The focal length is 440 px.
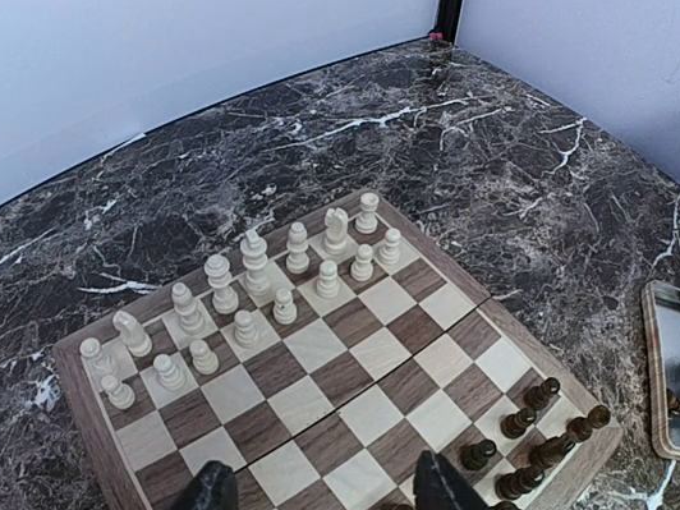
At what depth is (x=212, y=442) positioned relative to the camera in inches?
9.08

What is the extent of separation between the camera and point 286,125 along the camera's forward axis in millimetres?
474

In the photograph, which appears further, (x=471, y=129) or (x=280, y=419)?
(x=471, y=129)

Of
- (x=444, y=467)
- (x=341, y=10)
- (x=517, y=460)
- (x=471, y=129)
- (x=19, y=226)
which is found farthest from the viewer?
(x=341, y=10)

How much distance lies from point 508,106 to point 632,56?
22.6 cm

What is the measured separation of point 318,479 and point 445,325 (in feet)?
0.434

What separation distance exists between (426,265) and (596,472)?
0.633ft

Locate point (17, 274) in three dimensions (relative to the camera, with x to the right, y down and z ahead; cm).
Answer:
(-29.2, 1.9, 32.3)

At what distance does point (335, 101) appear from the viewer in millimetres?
515

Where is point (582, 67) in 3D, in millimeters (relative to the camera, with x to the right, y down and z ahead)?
(384, -291, 575)

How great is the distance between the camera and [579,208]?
1.368 ft

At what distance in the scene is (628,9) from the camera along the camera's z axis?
1.527 ft

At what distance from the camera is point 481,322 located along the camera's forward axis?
294 mm

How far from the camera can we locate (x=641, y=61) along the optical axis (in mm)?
493

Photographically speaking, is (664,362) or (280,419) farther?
(664,362)

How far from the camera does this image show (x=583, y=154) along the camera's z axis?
1.592 feet

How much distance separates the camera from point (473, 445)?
23.2cm

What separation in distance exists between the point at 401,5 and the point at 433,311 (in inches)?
21.97

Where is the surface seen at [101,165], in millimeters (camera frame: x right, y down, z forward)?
(-257, -97, 420)

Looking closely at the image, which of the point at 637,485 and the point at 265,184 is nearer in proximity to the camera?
the point at 637,485

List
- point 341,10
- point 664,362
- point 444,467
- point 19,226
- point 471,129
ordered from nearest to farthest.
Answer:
1. point 444,467
2. point 664,362
3. point 19,226
4. point 471,129
5. point 341,10

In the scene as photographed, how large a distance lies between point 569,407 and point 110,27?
53.0 centimetres

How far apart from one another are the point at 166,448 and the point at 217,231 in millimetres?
195
